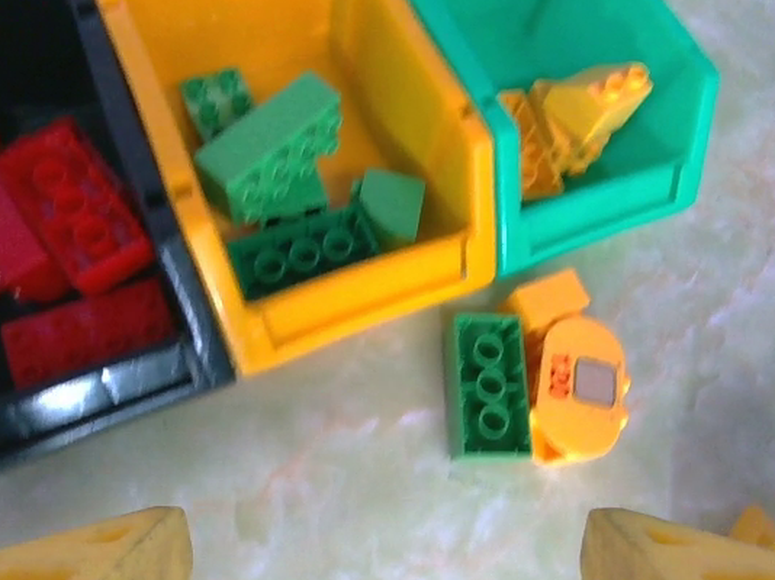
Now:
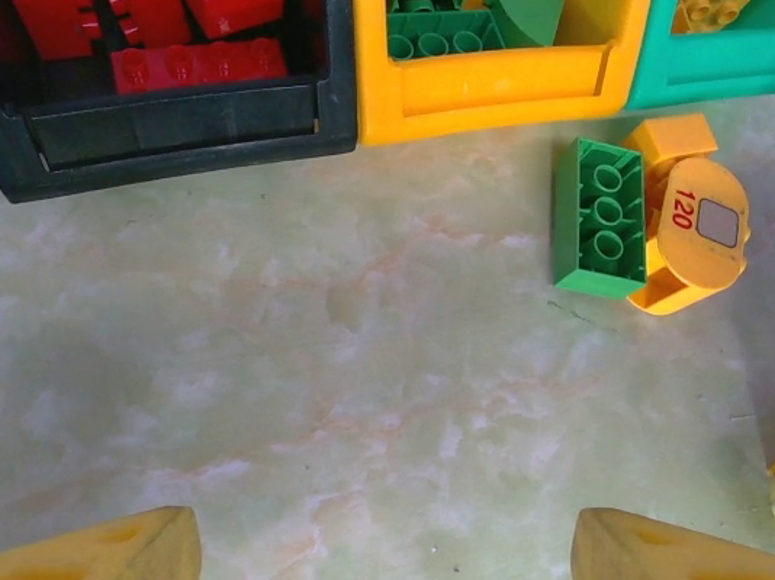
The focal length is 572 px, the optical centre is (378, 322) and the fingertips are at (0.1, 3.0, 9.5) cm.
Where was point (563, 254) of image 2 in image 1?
[456, 428]
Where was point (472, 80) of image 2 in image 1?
[335, 298]
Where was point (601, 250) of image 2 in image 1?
[488, 426]
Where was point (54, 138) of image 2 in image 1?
out of view
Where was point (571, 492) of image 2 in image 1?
out of view
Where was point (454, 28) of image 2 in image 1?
[325, 227]
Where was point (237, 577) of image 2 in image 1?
out of view
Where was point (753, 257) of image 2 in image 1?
[650, 383]
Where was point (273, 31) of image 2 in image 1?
[150, 274]
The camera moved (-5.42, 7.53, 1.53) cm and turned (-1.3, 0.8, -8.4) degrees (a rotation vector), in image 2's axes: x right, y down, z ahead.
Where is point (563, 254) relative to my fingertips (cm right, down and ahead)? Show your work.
In image 1: (456, 428)
Lens distortion: small
With the camera's turn undone = (456, 428) rotated by (1.3, -0.8, 8.4) degrees = (432, 424)
Disparity in y = 424 - 254 = 170 px
Pixels from centre = 424 - 322 = 102 px
Depth = (focal length · move down - pixels from centre · move ahead) / disparity = (572 · 7.53 - 102 · 1.53) / 170 = (4307.16 - 156.06) / 170 = 4151.1 / 170 = 24.4 cm
Right of the camera = (x - centre x) · depth / focal length = (563 - 378) · 24.4 / 572 = 7.9 cm
Down from the camera = (y - centre y) · depth / focal length = (254 - 322) · 24.4 / 572 = -2.9 cm
From the fingertips = (right, down, depth) - fingertips = (7.9, -2.9, 24.4) - (0.1, 3.0, 9.5) = (7.8, -5.9, 14.9) cm
Is that point where the fingertips would close? no
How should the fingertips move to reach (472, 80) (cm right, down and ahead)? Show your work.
In image 1: (335, 298)
Lens distortion: small
With the camera's turn undone = (335, 298) rotated by (1.3, -0.8, 8.4) degrees = (332, 278)
Disparity in y = 278 - 80 = 198 px
Pixels from centre = 278 - 322 = -44 px
Depth = (focal length · move down - pixels from centre · move ahead) / disparity = (572 · 7.53 - (-44) · 1.53) / 198 = (4307.16 - (-67.32)) / 198 = 4374.48 / 198 = 22.1 cm
Right of the camera = (x - centre x) · depth / focal length = (472 - 378) · 22.1 / 572 = 3.6 cm
Down from the camera = (y - centre y) · depth / focal length = (80 - 322) · 22.1 / 572 = -9.4 cm
From the fingertips = (right, down, depth) - fingertips = (3.6, -9.4, 22.1) - (0.1, 3.0, 9.5) = (3.5, -12.4, 12.6) cm
Is that point where the fingertips would close? no
